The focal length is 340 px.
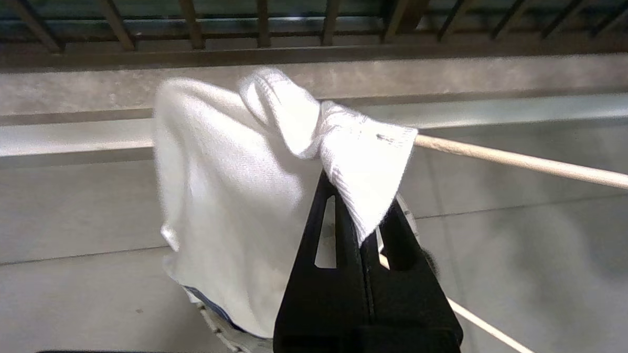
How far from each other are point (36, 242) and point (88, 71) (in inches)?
18.05

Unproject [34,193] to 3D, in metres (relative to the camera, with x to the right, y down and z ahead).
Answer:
(-0.713, 0.044, 0.880)

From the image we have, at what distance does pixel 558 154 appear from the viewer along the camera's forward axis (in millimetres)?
1072

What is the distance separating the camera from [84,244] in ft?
2.792

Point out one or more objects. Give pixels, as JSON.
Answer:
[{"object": "pinched cloth", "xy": [351, 161]}]

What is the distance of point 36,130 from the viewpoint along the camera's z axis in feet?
2.495

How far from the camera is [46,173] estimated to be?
2.952 feet

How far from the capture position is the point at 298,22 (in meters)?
0.705

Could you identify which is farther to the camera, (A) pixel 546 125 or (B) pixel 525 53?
(A) pixel 546 125

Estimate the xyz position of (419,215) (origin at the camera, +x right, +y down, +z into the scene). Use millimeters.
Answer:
(297, 110, 953)

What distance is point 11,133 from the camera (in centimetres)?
75.9

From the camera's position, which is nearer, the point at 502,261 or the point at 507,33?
the point at 507,33

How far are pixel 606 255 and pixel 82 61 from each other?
4.578 feet

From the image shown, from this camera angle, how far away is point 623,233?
985 millimetres

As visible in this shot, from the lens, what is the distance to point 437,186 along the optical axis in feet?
3.231

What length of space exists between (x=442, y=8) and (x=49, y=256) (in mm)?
1075

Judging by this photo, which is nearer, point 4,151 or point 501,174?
point 4,151

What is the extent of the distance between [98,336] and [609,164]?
1526mm
